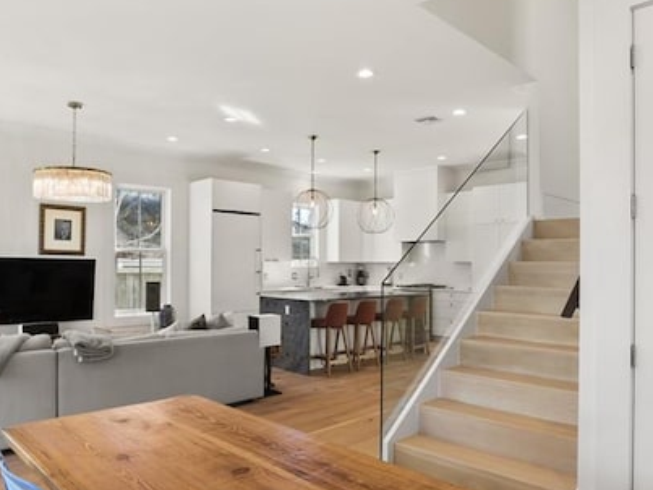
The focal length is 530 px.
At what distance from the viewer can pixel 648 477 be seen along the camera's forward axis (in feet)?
7.77

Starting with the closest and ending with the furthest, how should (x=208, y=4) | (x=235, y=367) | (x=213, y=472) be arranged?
(x=213, y=472) < (x=208, y=4) < (x=235, y=367)

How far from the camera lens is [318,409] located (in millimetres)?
4871

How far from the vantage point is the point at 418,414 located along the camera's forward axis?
3.41 m

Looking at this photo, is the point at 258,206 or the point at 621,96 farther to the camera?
the point at 258,206

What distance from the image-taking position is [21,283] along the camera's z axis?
231 inches

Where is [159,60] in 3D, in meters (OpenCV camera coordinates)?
(-1.30, -1.42, 4.11)

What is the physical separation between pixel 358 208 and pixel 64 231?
517 cm

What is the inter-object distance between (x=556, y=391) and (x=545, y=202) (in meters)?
2.85

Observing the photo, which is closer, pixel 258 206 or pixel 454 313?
pixel 454 313

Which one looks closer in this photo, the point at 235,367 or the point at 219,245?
the point at 235,367

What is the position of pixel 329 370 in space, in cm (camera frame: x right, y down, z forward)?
(3, 154, 642)

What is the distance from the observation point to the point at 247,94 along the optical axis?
4983mm

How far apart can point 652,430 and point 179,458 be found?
203 cm

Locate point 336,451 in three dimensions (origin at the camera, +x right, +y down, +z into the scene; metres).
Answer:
(0.03, 0.68, 1.72)

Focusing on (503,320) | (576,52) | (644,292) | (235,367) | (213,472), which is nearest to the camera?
(213,472)

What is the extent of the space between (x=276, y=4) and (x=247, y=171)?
5.25 meters

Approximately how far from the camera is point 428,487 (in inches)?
57.7

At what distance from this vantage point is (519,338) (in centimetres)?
379

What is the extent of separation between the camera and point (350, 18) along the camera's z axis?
349cm

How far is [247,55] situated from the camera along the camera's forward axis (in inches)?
160

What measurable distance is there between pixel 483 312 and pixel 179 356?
8.19 ft

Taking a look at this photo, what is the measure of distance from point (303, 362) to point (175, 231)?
2.65 metres
